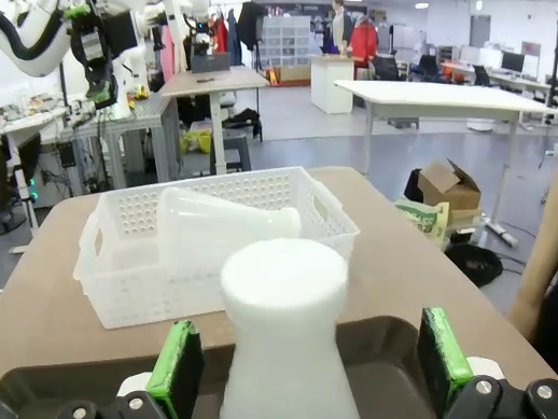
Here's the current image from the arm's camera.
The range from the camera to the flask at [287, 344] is 14 centimetres.
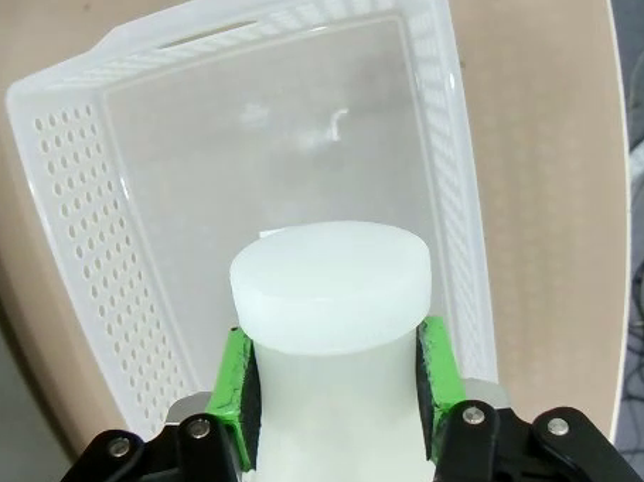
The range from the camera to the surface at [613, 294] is 31 centimetres.
